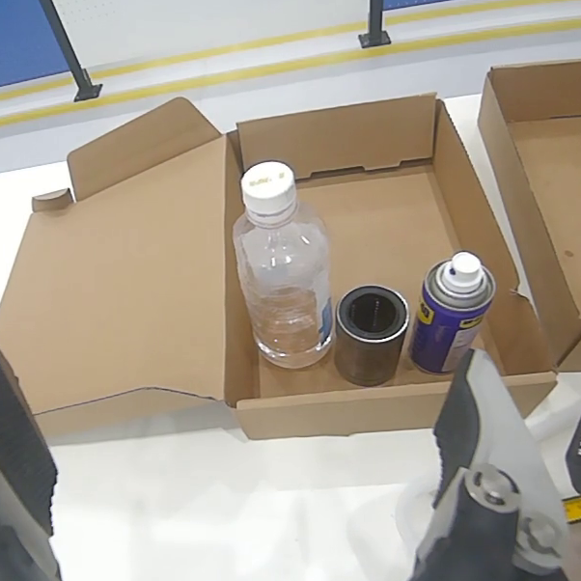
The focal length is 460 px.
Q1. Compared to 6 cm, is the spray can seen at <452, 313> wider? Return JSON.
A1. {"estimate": false}

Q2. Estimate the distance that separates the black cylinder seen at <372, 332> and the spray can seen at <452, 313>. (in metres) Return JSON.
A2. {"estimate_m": 0.052}

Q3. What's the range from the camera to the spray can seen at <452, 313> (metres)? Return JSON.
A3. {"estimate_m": 0.295}

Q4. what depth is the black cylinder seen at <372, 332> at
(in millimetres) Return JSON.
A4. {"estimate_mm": 318}

